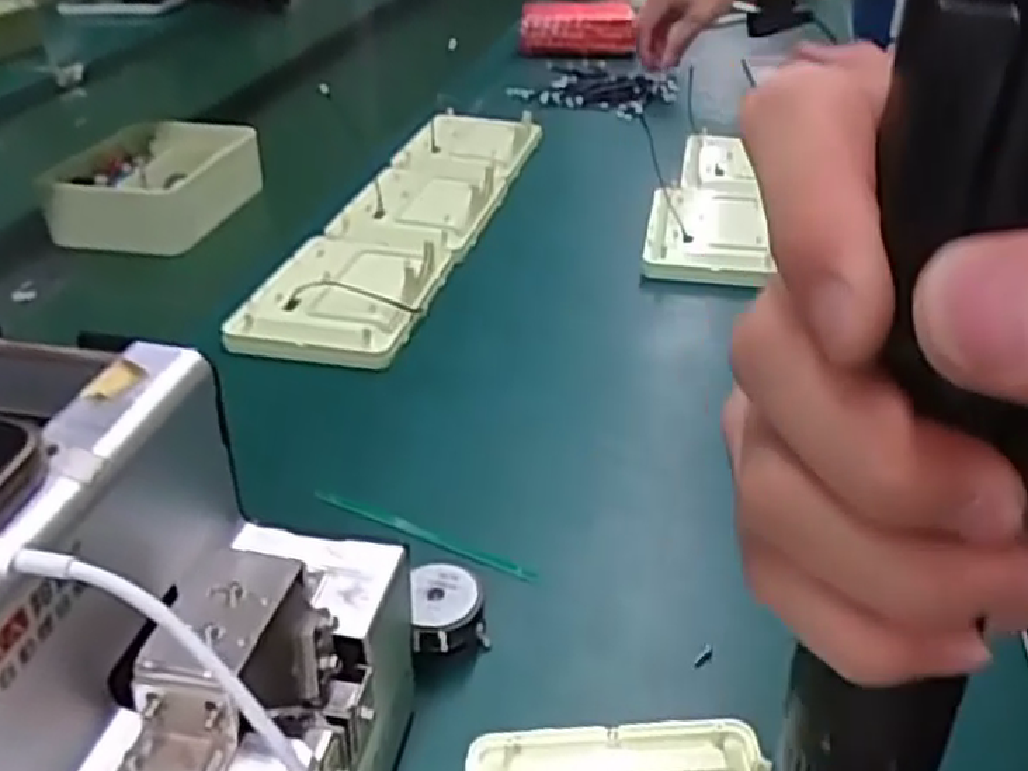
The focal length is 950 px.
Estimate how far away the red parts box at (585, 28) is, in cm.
112.6
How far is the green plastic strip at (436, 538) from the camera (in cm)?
42.6
